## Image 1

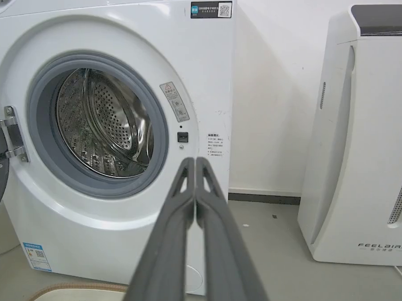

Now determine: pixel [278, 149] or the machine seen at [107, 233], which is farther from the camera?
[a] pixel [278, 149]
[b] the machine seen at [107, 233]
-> a
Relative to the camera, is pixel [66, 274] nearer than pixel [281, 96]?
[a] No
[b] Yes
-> b
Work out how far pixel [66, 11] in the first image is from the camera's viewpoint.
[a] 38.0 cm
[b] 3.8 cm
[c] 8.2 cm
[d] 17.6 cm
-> a
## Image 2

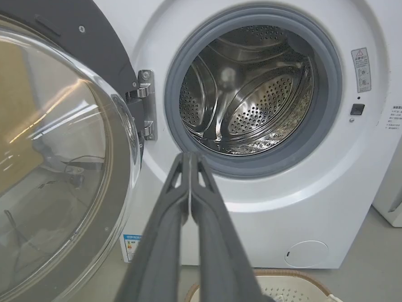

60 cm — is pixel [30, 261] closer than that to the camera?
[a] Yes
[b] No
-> a
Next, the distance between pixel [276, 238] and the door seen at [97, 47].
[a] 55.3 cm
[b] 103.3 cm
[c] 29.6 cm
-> a
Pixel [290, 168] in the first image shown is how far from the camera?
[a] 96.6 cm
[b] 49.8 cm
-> a
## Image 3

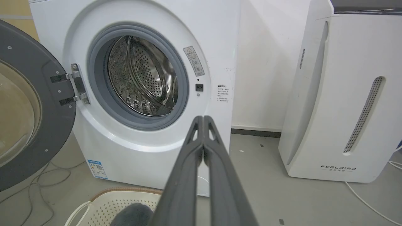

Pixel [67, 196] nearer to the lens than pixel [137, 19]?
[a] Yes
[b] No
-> b
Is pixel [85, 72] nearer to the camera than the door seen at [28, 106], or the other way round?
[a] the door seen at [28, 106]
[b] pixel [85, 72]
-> a
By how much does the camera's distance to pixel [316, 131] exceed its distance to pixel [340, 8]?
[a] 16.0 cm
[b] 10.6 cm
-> a
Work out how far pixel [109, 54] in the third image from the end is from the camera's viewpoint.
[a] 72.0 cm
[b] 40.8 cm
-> b
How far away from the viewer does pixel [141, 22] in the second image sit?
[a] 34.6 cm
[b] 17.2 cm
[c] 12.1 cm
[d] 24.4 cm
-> a
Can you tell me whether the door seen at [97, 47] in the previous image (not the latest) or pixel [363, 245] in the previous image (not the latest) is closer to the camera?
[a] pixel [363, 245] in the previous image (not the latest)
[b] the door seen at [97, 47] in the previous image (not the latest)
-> b
